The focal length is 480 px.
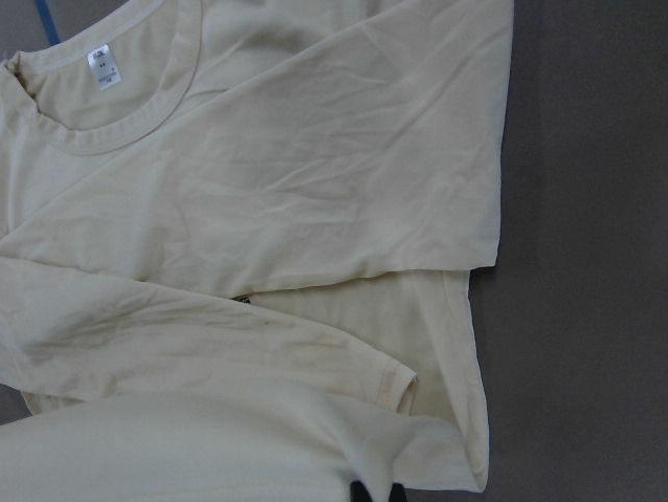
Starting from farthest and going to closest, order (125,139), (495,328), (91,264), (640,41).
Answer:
(91,264) → (125,139) → (495,328) → (640,41)

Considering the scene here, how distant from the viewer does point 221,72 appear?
0.302m

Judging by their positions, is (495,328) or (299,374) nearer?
(495,328)

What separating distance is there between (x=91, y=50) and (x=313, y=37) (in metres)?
0.170

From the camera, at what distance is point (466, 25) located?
0.243 meters

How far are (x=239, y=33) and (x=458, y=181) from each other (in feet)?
0.522

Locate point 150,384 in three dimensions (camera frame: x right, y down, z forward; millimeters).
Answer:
(-143, 104, 378)

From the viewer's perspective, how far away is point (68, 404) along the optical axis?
42.4 cm

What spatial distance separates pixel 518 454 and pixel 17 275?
405mm

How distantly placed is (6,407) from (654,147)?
21.94 inches

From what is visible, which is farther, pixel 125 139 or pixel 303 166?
pixel 125 139

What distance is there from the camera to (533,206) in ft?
0.851

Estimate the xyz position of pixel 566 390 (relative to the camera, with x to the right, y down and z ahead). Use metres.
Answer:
(0.131, 0.078, 0.271)

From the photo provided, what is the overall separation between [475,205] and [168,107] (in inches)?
8.25

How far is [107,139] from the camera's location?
347 millimetres

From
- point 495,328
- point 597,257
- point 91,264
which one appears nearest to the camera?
point 597,257

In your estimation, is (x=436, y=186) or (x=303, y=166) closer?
(x=436, y=186)

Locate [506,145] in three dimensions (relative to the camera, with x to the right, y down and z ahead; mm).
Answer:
(92, -57, 258)

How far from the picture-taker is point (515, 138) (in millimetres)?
256

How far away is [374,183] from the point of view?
0.283 m

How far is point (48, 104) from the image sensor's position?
360mm

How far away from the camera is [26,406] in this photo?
450 mm

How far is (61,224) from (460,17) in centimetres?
32.4
